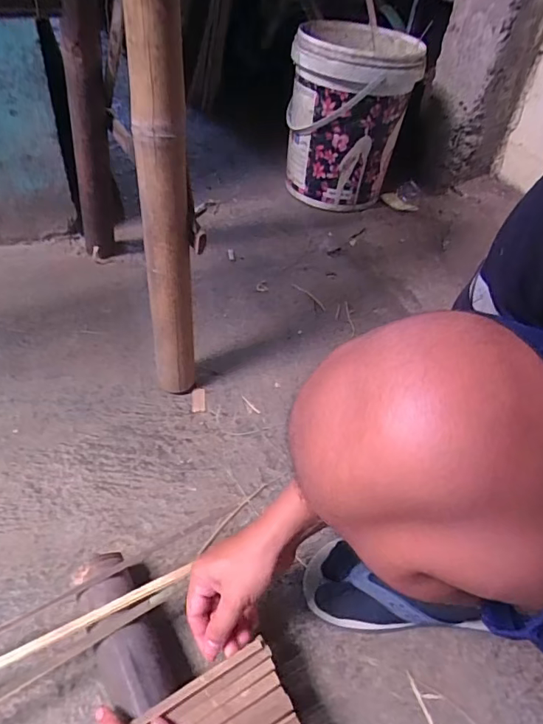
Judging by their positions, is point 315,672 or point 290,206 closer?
point 315,672

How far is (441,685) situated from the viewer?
0.521 metres

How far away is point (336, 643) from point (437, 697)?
11.7 centimetres

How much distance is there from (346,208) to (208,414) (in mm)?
800

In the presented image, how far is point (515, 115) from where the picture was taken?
1.329 metres

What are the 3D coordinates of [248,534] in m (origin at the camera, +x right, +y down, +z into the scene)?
(-0.023, 0.172, 0.467)

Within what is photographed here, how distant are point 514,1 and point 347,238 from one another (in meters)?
0.660

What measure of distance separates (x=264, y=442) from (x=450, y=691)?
1.249 feet

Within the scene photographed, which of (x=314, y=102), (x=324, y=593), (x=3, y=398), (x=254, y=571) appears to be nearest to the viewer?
(x=254, y=571)

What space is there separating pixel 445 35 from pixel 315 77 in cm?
49.6

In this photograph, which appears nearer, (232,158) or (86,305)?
(86,305)

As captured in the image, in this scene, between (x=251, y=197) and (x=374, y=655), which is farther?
(x=251, y=197)

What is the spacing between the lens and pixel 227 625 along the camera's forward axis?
442 mm

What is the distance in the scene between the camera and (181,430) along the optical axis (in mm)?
727

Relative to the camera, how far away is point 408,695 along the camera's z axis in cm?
51.2

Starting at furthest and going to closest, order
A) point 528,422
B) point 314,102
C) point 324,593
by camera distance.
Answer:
point 314,102 → point 324,593 → point 528,422

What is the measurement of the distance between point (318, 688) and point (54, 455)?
455 mm

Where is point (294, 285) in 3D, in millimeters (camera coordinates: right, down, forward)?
(50, -165, 1017)

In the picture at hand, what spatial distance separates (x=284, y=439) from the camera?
28.69 inches

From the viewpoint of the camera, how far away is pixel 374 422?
0.717 ft

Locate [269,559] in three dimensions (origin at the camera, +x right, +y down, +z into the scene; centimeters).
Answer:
(-0.2, 18.6, 44.3)

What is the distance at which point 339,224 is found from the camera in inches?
49.54

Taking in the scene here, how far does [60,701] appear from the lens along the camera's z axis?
0.480 m
